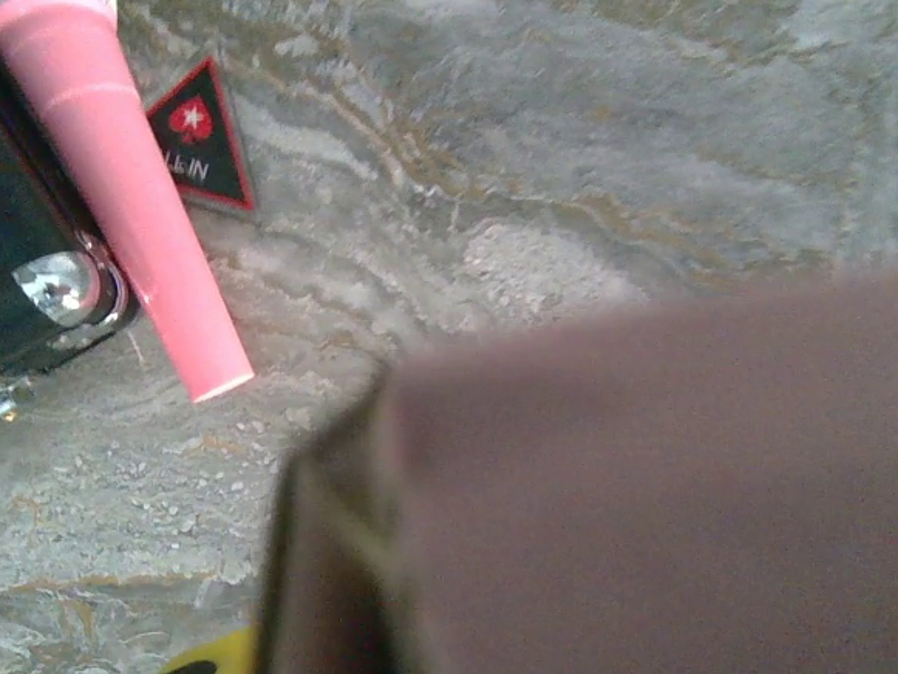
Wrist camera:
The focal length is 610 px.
Which of the red spade located at column 192, row 122 or the pink tube located at column 57, row 45 would come nearer the other if slid rightward in the camera's view? -> The pink tube.
If I want to set a napkin beside the pink tube located at column 57, row 45 on the side facing the red spade located at column 192, row 122, which side of the pink tube located at column 57, row 45 is that in the image, right or left? -> Right.
